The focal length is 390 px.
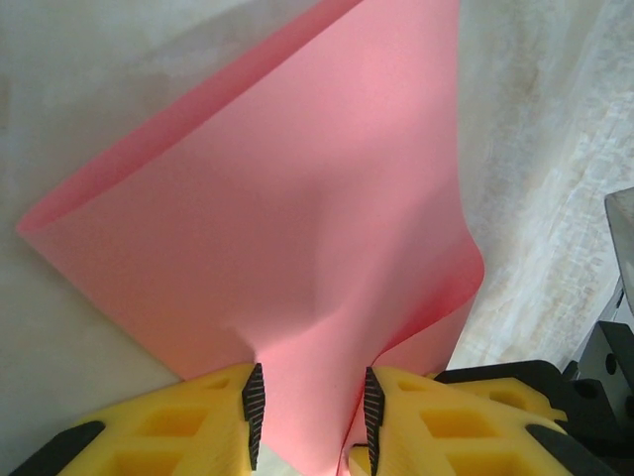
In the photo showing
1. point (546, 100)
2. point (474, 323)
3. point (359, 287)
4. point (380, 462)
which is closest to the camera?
point (380, 462)

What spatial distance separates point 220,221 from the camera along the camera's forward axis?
0.074 m

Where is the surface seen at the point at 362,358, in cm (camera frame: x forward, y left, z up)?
(12.5, -1.7, -3.7)

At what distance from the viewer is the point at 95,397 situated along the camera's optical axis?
0.225 ft

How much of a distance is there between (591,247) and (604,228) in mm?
29

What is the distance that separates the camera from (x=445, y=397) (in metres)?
0.073

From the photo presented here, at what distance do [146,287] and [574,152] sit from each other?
0.744 feet

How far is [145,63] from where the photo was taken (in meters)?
0.057

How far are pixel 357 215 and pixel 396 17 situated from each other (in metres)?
0.046

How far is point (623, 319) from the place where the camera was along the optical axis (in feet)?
1.999

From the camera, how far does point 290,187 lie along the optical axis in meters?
0.083

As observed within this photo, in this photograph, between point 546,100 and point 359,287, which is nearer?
point 359,287

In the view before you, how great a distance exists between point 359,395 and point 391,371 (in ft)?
0.167

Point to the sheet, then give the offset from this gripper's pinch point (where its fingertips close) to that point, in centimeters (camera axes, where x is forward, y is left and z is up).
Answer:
[298, 219], offset (-0.6, 0.3, 3.9)

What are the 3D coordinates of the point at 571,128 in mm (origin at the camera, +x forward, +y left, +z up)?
(191, -129, 56)

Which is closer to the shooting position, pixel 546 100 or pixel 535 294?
pixel 546 100

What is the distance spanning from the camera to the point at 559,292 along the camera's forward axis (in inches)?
11.55

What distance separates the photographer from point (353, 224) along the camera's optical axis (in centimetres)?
10.1
